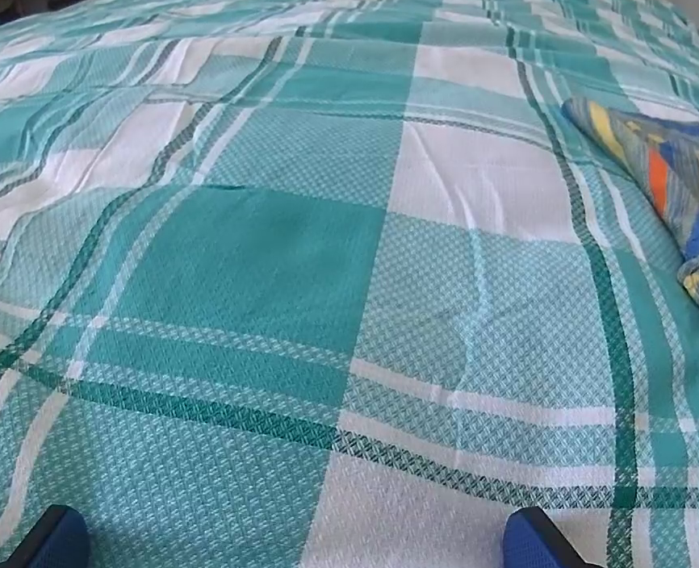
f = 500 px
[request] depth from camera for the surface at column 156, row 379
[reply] It's 4.4 inches away.
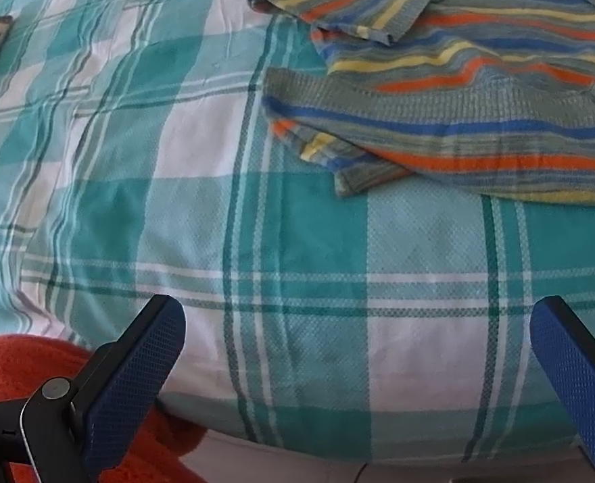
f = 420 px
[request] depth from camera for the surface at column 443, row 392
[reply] It's 10.2 inches away.
